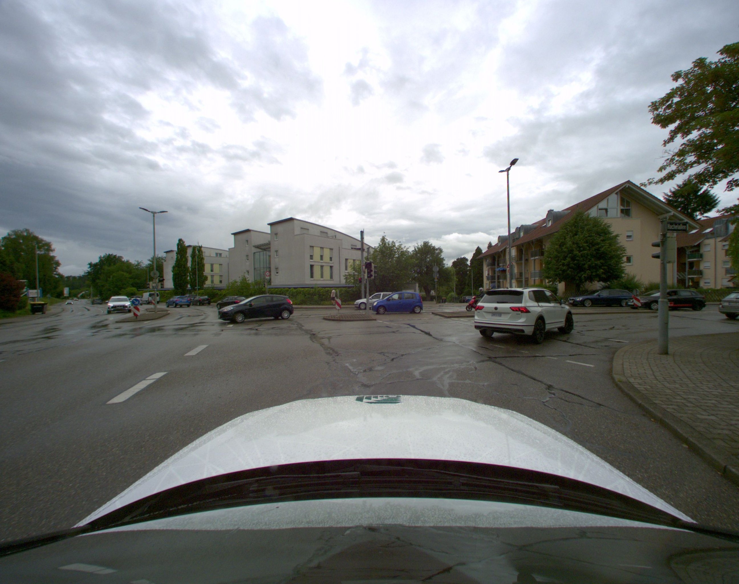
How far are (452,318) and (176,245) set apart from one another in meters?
63.8

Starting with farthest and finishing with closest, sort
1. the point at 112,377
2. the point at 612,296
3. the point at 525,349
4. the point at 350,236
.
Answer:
1. the point at 350,236
2. the point at 612,296
3. the point at 525,349
4. the point at 112,377

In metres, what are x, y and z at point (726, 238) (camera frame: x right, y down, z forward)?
(8.97, -1.29, 7.06)

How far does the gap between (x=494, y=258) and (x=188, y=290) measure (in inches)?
2730

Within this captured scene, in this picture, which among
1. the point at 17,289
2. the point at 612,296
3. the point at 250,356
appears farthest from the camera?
the point at 17,289

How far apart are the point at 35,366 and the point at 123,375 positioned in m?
2.95

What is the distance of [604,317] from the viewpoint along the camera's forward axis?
14170 mm

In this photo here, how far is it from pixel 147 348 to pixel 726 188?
63.1 feet

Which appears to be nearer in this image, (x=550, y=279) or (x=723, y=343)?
(x=723, y=343)

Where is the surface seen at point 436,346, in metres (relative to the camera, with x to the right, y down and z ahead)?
(1.74, 1.57, 7.79)

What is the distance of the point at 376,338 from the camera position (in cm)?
937

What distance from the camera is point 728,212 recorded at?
32.0 ft

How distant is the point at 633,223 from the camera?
31147 millimetres

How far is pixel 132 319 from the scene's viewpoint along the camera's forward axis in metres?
20.3

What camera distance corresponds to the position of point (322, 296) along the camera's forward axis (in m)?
30.7

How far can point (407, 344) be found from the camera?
8233 millimetres

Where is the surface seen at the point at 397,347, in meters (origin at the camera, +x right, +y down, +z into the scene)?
(0.64, 1.57, 7.68)

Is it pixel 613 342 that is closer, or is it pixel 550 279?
pixel 613 342

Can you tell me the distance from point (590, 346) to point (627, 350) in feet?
2.82

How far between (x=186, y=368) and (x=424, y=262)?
4568 cm

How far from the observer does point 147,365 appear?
6196 mm

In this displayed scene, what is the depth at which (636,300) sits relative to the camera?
1712 cm

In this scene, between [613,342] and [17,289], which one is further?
[17,289]
